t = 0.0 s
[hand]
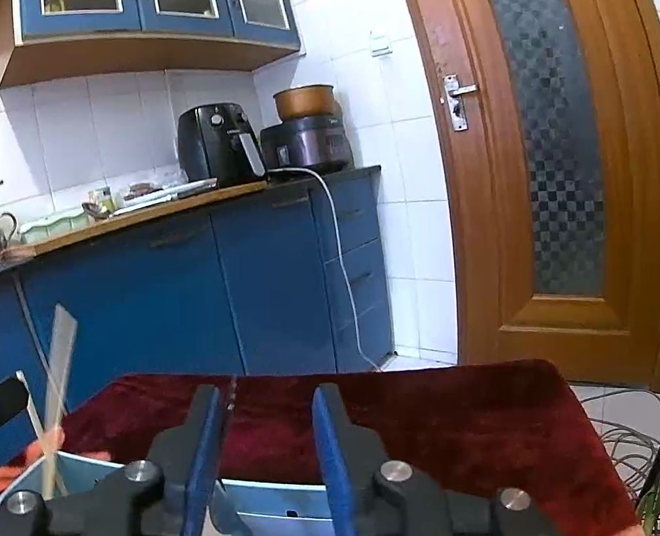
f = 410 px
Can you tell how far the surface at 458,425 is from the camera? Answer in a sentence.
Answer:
Relative to the camera, the surface at 458,425 sits at a depth of 32.5 cm.
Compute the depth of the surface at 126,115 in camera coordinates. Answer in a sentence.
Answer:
The range from the camera to the surface at 126,115 is 119.2 cm.
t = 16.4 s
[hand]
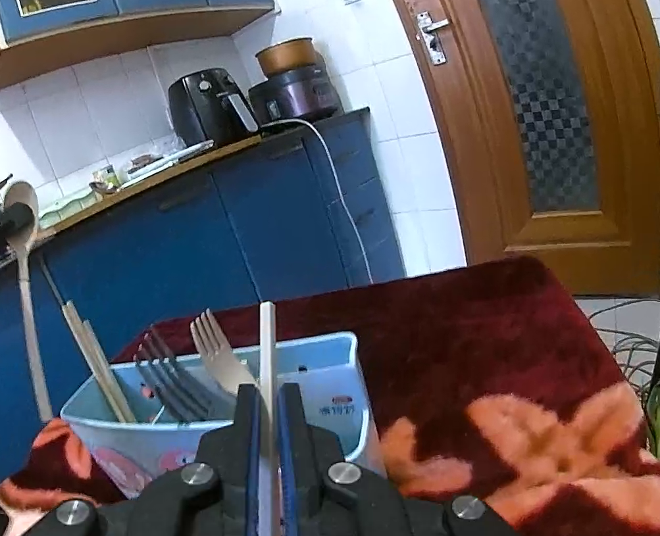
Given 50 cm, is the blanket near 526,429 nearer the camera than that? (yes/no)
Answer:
yes
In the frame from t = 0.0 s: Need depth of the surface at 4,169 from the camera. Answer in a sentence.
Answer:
The surface at 4,169 lies at roughly 87.2 cm from the camera.
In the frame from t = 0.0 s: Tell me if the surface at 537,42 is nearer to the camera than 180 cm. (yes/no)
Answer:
yes
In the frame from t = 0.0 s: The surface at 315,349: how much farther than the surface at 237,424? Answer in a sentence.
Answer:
The camera's distance to the surface at 315,349 is greater than its distance to the surface at 237,424 by 87.6 cm.
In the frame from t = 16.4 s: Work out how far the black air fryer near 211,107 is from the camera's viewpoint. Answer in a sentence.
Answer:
The range from the camera to the black air fryer near 211,107 is 115.8 cm.
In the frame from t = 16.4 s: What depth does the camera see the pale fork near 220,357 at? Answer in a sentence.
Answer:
The depth at the pale fork near 220,357 is 21.4 cm.
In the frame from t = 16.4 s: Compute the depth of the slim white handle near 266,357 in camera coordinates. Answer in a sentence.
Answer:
The range from the camera to the slim white handle near 266,357 is 13.3 cm.
